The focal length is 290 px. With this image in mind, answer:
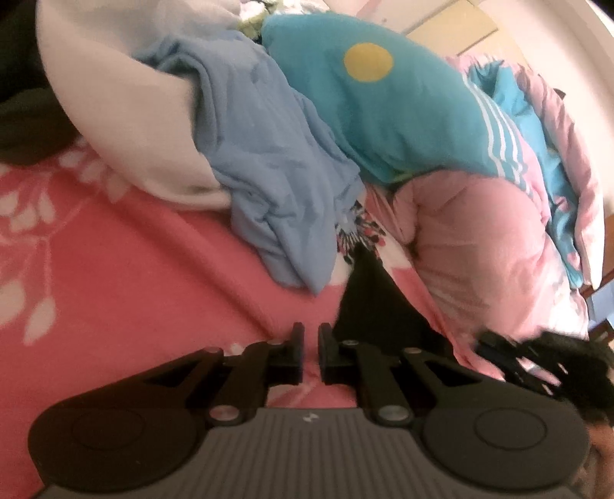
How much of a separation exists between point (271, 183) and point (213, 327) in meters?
0.092

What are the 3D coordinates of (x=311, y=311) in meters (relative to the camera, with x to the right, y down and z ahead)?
(0.001, 0.031, 0.185)

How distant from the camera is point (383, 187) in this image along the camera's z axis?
0.378 m

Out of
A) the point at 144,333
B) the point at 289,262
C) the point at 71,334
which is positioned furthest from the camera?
the point at 289,262

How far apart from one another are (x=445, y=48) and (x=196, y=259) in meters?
2.234

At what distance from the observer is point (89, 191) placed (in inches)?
4.05

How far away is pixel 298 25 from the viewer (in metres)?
0.302

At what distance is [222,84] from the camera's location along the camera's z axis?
0.127 m

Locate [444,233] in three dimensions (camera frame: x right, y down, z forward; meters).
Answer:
(0.180, -0.040, 0.350)

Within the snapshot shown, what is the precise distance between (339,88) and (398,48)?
0.319 feet

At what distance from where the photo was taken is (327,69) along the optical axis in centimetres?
29.1

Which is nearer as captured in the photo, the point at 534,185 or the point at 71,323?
the point at 71,323

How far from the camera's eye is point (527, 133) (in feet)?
1.357

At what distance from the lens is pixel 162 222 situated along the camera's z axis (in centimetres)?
12.3

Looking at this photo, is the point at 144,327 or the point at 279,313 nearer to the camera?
the point at 144,327

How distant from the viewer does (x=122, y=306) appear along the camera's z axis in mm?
95

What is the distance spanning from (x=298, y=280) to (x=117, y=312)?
11.4 cm

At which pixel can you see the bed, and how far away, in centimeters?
[115,268], 10.0 centimeters
